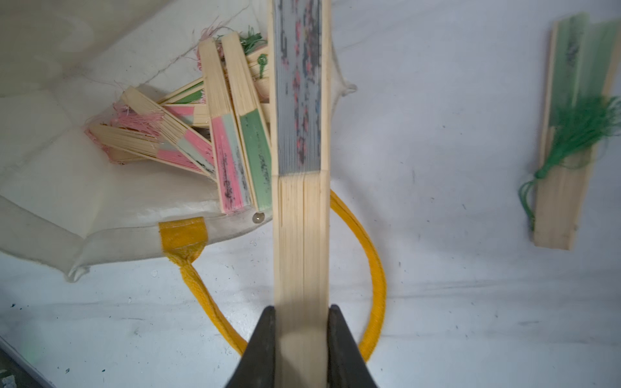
What is the distance between the camera and the dark-printed fan located at 299,100 (inches)? Number only.
=> 3.7
What is the distance between the camera and the point at 275,358 (inches)? Number only.
=> 3.2
What is the distance between the camera and the point at 489,338 (inches)? Number only.
=> 7.5
What is the distance between the camera and the point at 511,36 (inches)? Number only.
=> 9.4
What is the distance between the camera and the point at 104,290 (inches)? Number only.
=> 11.9
What is the distance between the camera and the point at 472,63 (inches)? Number only.
=> 9.5
